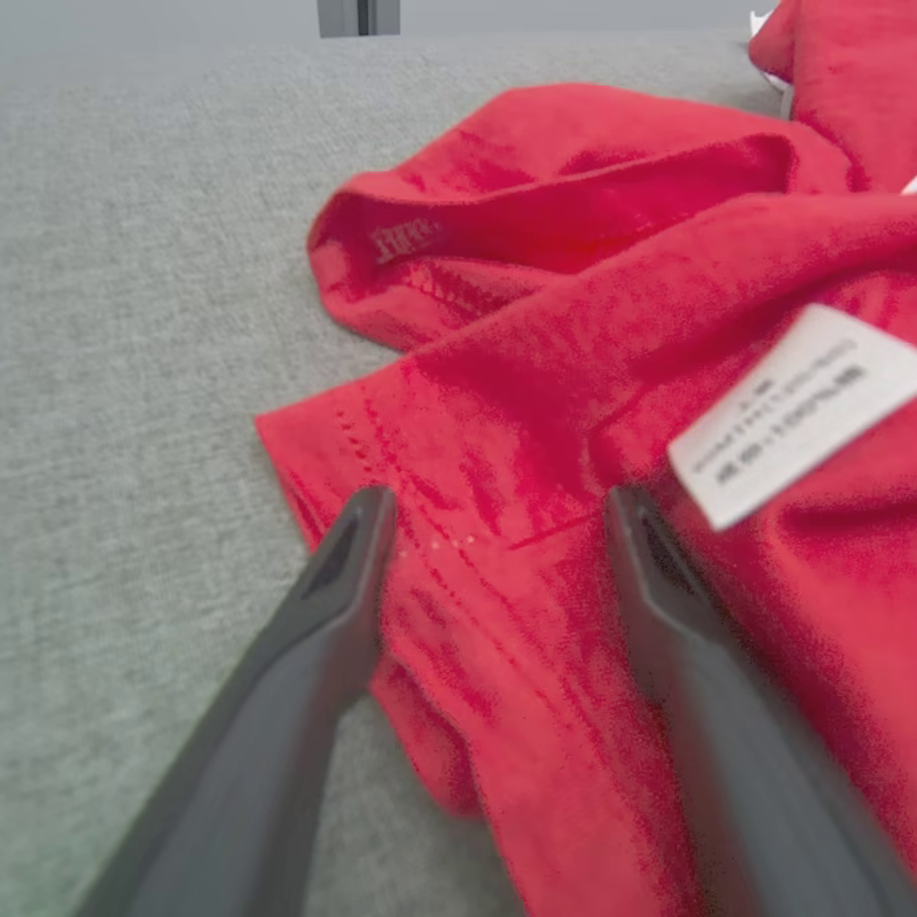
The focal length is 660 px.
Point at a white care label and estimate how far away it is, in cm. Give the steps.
Position in the image: (803, 410)
Edges: (679, 480), (887, 334)
Size in pixels = sqrt((887 - 679)^2 + (480 - 334)^2) = 254 px
True size ≈ 3.0 cm
Distance = focal length * true size / size in pixels = 660 * 3.0 / 254 = 7.8 cm
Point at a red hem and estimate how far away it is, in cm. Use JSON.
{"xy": [469, 589], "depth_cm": 9.5}
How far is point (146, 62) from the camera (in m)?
0.196
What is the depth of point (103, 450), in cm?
10.2
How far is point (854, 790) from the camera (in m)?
0.064
